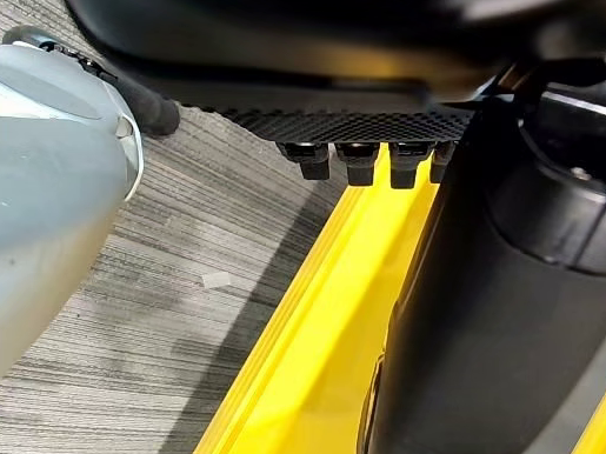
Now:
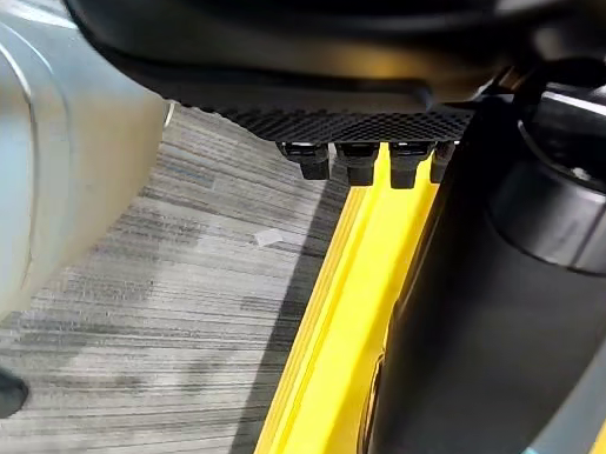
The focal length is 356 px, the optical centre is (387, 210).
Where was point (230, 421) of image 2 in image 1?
out of view
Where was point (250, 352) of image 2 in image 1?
[173, 398]
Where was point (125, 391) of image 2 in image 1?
[23, 428]
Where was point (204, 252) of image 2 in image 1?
[143, 289]
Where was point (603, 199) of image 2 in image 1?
on the gripper
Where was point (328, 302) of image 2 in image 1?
[266, 366]
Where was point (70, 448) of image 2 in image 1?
out of view
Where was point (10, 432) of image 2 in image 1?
out of view
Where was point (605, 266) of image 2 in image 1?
on the gripper
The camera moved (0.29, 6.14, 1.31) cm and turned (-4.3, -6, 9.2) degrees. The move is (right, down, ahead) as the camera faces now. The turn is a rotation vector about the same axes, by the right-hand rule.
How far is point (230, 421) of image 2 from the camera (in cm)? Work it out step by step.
Match in image 1: out of view, so can't triangulate
Estimated depth ≈ 63.7 cm
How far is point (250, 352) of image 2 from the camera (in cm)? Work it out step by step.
Match in image 1: (173, 398)
Lens distortion: small
With the camera's turn undone = (173, 398) rotated by (4.3, 6, -9.2) degrees = (255, 383)
Shift in y = 383 - 352 = 31 px
Pixels from centre = 383 - 210 = 173 px
Depth = (focal length × move down - pixels from centre × move ahead) / shift = (356 × 6.14 - 173 × 1.31) / 31 = (2185.84 - 226.63) / 31 = 1959.21 / 31 = 63.2 cm
